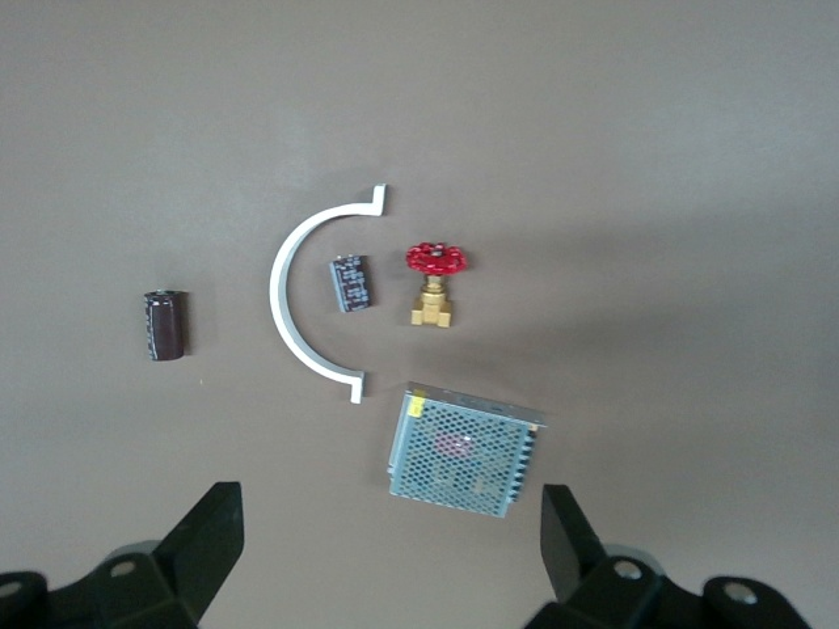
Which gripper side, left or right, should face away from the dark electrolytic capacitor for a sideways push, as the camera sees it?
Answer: right
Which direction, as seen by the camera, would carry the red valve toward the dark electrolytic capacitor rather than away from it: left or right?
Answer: left
